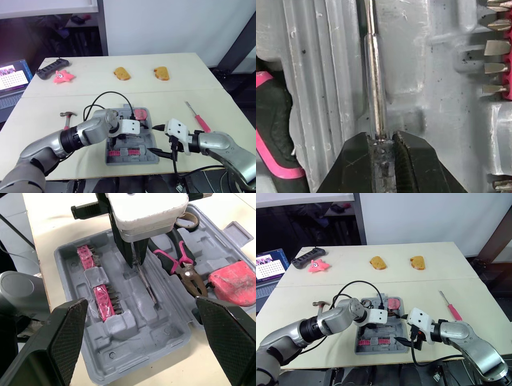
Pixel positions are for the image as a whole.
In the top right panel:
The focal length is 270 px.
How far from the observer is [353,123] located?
9.8cm

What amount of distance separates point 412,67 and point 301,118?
4.4 cm

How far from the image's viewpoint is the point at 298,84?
95 mm

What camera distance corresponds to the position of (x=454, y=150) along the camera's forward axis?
11.5 centimetres

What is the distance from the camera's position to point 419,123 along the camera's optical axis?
0.114 metres

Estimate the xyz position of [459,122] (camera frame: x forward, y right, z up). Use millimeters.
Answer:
(114, 31, -11)

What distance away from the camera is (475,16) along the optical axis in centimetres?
10.5

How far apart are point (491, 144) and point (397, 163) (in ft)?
0.126

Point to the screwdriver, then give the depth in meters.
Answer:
(373, 93), 0.098 meters

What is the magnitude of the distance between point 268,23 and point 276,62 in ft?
0.047

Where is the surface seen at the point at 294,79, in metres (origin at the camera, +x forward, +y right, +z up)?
(0.096, -0.032, 0.006)

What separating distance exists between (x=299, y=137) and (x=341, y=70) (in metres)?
0.030

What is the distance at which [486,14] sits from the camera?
0.105m

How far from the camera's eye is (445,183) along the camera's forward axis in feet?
0.226

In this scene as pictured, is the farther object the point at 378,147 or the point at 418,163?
the point at 378,147

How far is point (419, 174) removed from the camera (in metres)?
0.071

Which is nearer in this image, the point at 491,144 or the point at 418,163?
the point at 418,163
